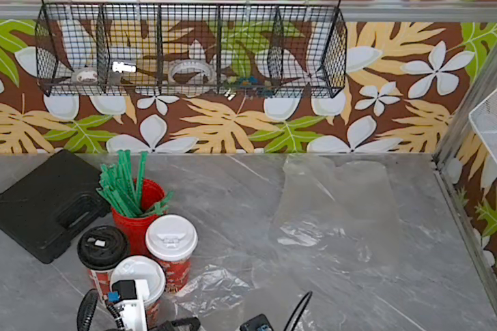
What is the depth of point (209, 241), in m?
1.077
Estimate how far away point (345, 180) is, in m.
1.139
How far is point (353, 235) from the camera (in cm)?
108.3
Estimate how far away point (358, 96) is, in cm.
113.1
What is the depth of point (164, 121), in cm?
119.3
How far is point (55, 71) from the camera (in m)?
0.998
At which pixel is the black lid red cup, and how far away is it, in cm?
(101, 248), 84.8 cm
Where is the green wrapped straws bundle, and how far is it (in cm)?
(119, 185), 94.9 cm
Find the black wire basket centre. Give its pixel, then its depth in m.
(128, 39), 1.011 m
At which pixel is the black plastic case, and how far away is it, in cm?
(42, 211), 106.0 cm
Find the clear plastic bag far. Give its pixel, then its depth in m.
(328, 209), 1.086 m
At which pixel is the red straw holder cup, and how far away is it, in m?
(151, 192), 0.993 m
